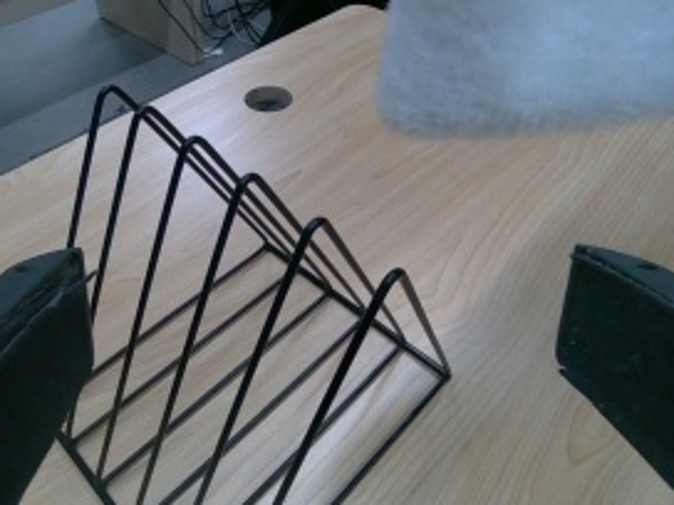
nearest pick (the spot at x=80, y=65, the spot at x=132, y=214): the spot at x=132, y=214
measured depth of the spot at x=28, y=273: 7.4 centimetres
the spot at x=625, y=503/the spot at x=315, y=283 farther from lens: the spot at x=315, y=283
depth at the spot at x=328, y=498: 28.8 centimetres
